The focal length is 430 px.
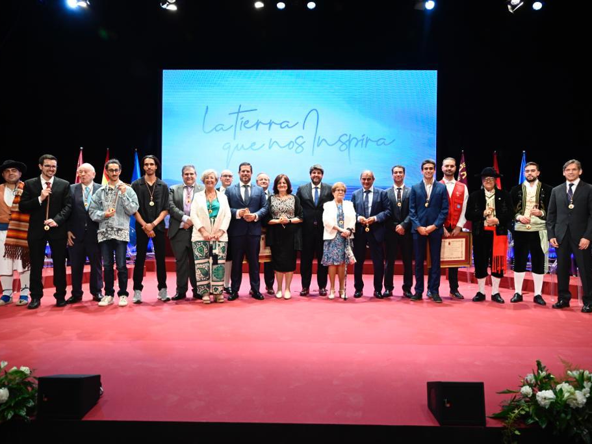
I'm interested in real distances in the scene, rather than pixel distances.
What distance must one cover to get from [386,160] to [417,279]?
3.58 meters

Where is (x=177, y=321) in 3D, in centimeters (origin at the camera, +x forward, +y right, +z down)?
(382, -106, 89)

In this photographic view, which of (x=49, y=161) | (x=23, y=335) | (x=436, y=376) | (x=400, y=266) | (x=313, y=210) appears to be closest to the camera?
(x=436, y=376)

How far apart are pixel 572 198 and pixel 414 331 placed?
2601 millimetres

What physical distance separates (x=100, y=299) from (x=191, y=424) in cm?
334

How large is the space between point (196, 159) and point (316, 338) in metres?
5.71

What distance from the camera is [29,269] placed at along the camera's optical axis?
476 centimetres

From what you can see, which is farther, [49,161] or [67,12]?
[67,12]

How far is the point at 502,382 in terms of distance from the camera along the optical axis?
2375 mm

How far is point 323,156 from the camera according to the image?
8091 mm

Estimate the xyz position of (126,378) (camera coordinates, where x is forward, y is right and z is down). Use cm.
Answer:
(239, -95, 87)

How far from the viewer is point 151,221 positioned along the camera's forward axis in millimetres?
4830

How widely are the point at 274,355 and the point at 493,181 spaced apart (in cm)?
374

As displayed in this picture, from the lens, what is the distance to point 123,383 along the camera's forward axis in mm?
2313

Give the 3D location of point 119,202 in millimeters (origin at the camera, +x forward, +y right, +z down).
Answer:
(4609, -1906, -210)

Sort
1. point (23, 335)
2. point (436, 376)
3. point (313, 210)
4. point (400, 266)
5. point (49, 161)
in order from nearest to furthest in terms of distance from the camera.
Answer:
point (436, 376)
point (23, 335)
point (49, 161)
point (313, 210)
point (400, 266)

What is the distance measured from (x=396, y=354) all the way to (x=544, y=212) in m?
3.24

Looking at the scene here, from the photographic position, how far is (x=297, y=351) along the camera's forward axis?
9.55 feet

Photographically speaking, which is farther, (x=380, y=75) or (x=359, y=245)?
(x=380, y=75)

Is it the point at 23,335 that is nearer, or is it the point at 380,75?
the point at 23,335

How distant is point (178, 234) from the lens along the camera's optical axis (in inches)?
192

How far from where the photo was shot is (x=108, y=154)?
319 inches

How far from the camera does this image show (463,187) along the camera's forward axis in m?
5.29
